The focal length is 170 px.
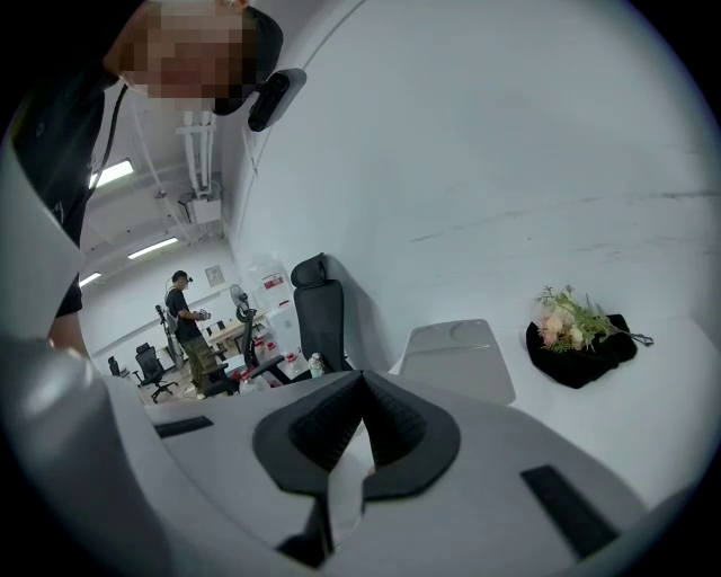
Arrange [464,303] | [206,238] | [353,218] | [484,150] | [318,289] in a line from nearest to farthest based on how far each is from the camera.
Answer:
[484,150]
[464,303]
[353,218]
[318,289]
[206,238]

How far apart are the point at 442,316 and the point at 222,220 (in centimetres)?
520.8

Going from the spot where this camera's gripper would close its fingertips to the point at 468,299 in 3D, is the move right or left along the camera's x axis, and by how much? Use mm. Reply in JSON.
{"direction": "right", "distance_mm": 339}

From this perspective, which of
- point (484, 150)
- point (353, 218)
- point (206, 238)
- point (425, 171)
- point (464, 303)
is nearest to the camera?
point (484, 150)

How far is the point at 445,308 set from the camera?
0.551 m

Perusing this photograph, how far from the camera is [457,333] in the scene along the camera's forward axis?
0.372 metres

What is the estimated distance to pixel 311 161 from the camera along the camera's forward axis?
0.732 metres

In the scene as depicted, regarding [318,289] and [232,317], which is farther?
[232,317]

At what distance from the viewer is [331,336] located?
0.880 meters

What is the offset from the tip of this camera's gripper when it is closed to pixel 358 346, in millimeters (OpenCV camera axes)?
(-17, 326, 949)

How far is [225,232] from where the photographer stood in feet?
13.007

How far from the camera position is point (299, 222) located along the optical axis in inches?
39.94

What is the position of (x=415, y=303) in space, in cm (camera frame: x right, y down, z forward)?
(20.3, 6.3, 63.8)

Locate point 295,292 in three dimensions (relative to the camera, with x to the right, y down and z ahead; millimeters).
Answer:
(-467, 35, 1140)

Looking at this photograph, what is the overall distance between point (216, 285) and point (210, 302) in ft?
1.724

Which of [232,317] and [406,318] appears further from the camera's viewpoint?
[232,317]

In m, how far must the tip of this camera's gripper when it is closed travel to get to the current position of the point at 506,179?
0.514

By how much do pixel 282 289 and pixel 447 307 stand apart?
1.401 m

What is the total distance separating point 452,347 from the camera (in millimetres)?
334

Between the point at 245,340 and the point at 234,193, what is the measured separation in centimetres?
218.3

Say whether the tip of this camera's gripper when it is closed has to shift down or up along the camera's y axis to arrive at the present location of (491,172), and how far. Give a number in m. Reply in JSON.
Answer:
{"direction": "up", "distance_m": 0.339}

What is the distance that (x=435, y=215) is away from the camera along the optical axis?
46.5 cm

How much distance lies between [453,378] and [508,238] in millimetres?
368

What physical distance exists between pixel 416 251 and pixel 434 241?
0.074m

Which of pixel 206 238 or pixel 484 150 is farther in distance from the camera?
pixel 206 238

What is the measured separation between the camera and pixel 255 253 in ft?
7.055

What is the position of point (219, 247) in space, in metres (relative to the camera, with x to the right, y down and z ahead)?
(-4.288, -1.202, 4.131)
